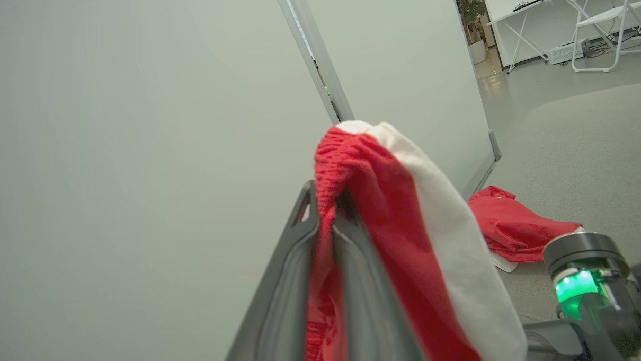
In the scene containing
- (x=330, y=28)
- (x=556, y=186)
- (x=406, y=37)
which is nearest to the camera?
(x=556, y=186)

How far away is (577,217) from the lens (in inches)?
18.65

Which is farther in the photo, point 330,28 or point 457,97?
point 457,97

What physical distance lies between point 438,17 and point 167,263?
48.87 inches

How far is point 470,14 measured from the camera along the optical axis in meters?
3.42

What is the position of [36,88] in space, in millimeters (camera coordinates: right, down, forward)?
(-392, -126, 323)

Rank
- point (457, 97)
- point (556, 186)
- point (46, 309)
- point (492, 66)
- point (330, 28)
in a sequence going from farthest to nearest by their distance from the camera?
point (492, 66) > point (457, 97) > point (330, 28) > point (556, 186) > point (46, 309)

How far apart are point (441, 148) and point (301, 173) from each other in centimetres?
67.6

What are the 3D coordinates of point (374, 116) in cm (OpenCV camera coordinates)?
(16.9, -20.0, 79.2)

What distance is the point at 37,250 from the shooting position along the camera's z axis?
328mm

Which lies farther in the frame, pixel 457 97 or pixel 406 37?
pixel 457 97

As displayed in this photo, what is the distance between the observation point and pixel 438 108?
101.4 cm

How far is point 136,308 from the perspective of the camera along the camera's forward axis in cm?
40.9

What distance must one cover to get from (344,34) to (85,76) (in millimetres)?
605

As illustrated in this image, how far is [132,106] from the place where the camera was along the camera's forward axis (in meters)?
0.40

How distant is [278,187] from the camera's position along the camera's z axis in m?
0.58

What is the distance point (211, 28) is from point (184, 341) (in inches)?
23.03

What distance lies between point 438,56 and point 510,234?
2.752 feet

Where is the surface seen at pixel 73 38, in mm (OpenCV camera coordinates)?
(-362, -208, 346)

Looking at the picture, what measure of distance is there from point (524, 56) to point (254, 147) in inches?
165.60

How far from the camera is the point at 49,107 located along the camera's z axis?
332 mm

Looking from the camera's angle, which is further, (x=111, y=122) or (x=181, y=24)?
(x=181, y=24)

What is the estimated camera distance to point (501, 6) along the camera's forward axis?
3.08 metres
